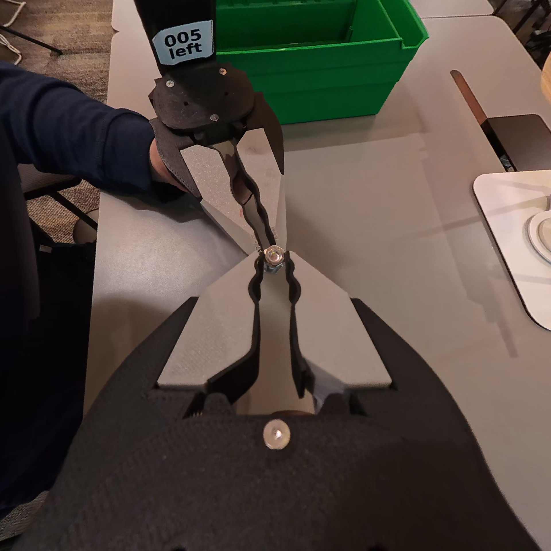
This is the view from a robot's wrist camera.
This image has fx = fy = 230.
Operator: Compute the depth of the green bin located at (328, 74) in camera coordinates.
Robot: 291 millimetres
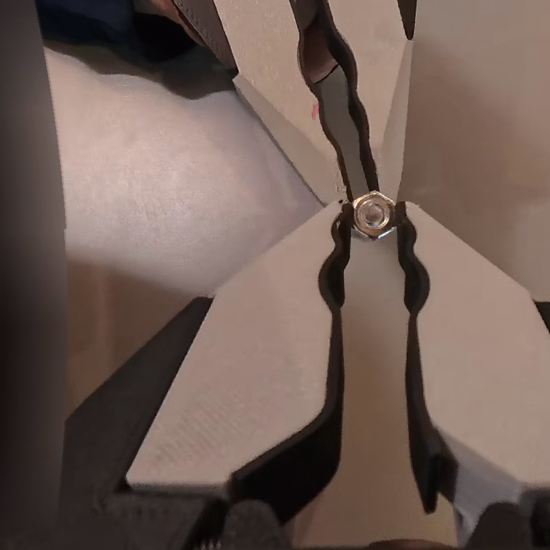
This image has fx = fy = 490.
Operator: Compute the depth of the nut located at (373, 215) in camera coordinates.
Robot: 148 millimetres
